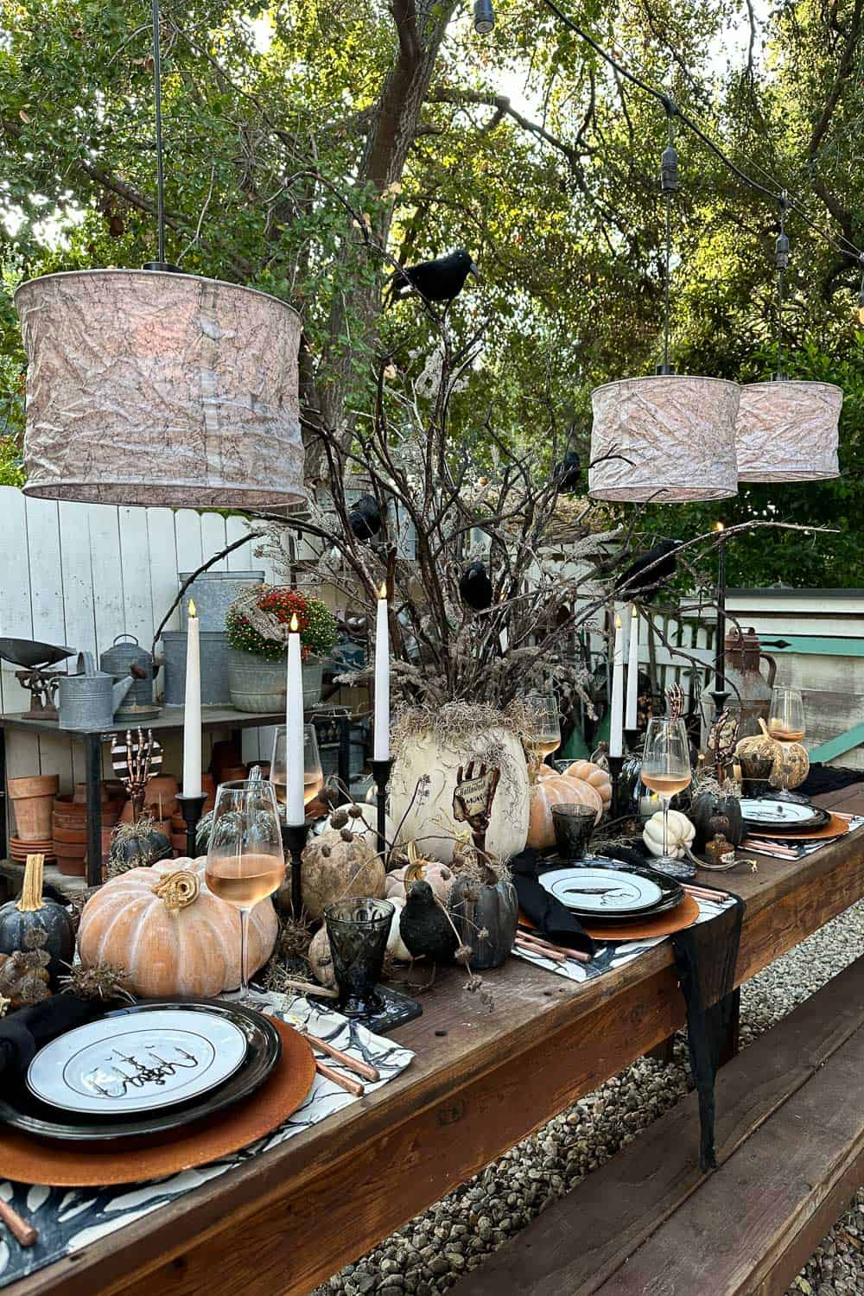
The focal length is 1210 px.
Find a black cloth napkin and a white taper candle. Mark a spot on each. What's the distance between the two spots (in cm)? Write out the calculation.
Black cloth napkin: pixel (703, 993), depth: about 162.0 cm
White taper candle: pixel (293, 730), depth: about 145.9 cm
Gap in the image plane: about 64.4 cm
Depth gap = 162.0 - 145.9 = 16.1 cm
Straight-line distance = sqrt(gap in the image plane^2 + depth gap^2) = sqrt(64.4^2 + 16.1^2) = 66.4 cm
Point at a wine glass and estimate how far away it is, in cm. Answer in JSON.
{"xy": [244, 852], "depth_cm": 134.4}
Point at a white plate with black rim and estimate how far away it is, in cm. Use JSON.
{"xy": [136, 1062], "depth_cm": 120.1}
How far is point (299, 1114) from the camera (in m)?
1.18
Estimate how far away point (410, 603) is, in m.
1.76
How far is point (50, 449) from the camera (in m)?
1.37
